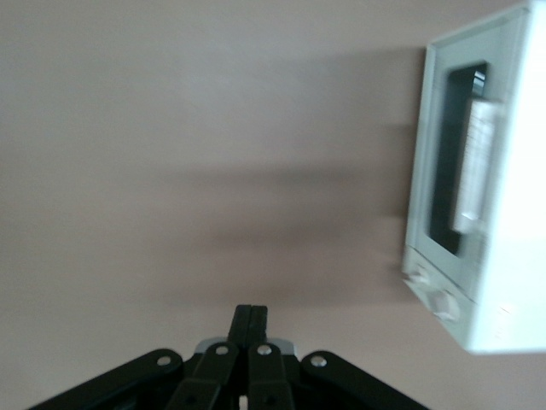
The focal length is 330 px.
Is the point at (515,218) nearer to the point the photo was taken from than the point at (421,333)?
Yep.
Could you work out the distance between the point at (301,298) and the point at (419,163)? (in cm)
Around 29.1 cm.
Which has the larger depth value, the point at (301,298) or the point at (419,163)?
The point at (301,298).
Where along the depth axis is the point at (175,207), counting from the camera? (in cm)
Around 50.9 cm.
